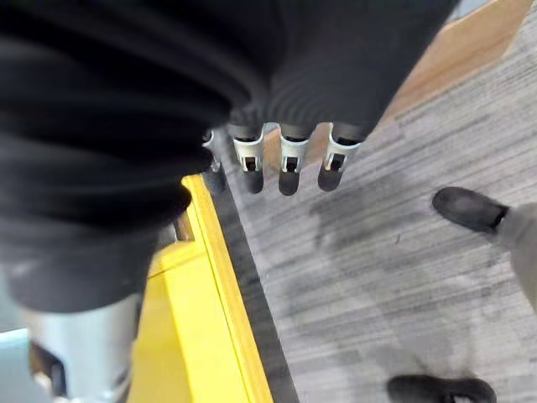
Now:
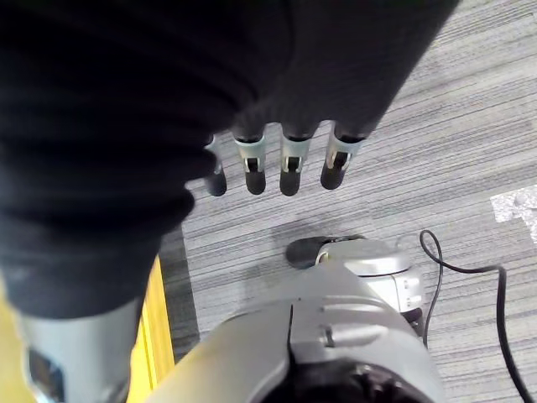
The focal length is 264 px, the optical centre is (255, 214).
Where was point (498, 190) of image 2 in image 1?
out of view
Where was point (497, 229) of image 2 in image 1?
out of view
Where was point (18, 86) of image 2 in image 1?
on the gripper
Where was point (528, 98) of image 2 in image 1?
out of view
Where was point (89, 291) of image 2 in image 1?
on the gripper
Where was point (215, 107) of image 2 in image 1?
on the gripper
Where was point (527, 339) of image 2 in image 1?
out of view
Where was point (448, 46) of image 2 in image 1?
out of view
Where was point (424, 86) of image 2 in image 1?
out of view
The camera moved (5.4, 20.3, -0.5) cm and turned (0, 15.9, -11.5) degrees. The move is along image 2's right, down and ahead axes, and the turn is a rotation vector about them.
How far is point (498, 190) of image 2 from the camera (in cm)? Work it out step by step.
Match in image 1: out of view, so can't triangulate
Estimated depth ~ 58.3 cm
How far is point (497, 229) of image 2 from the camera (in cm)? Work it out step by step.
Match in image 1: out of view, so can't triangulate
Estimated depth ~ 57.6 cm
